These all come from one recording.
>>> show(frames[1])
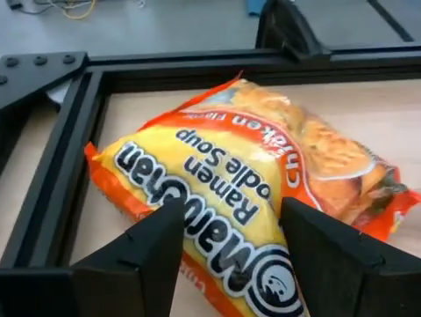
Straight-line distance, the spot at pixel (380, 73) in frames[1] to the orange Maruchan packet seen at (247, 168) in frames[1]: 0.181 m.
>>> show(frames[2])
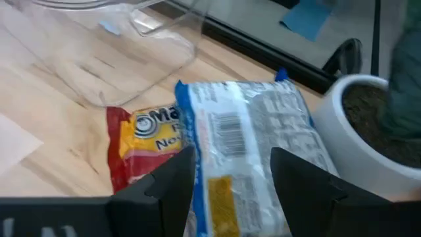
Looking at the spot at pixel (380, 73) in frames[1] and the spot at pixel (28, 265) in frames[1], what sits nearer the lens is the spot at pixel (28, 265) in frames[1].
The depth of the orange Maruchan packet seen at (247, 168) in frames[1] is 0.118 m.
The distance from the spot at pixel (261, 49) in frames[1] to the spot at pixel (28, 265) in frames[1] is 0.200 m.
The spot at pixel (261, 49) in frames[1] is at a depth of 0.217 m.
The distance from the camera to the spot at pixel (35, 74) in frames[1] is 0.197 m.
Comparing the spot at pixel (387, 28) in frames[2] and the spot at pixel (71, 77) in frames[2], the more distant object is the spot at pixel (387, 28) in frames[2].
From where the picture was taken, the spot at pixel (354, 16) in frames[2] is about 2.356 m away.
